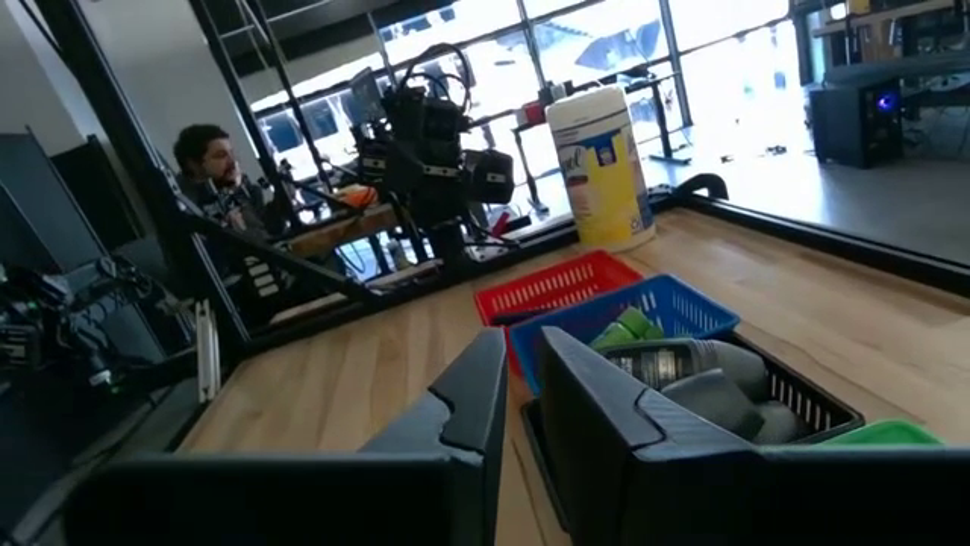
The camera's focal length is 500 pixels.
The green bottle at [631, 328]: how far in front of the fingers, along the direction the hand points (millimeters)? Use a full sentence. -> Depth-wise, along the approach, the green bottle at [631, 328] lies in front of the fingers by 252 mm.
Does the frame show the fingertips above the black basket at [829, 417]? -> Yes.
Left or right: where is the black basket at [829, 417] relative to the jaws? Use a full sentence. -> Compared with the jaws, the black basket at [829, 417] is off to the right.
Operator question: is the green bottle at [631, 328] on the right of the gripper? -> yes
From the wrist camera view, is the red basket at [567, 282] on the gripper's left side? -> no
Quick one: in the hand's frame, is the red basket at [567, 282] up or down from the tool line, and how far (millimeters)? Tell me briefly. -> Shift 149 mm down.
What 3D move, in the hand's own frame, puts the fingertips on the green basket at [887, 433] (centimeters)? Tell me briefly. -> Shift 17.1 cm right, 8.9 cm down and 8.5 cm forward.
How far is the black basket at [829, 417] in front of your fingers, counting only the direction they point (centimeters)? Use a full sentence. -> The forward distance from the fingertips along the gripper's axis to the black basket at [829, 417] is 11.3 cm.
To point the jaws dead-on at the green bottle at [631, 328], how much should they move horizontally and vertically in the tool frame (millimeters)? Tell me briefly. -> Move 105 mm right and 122 mm down.
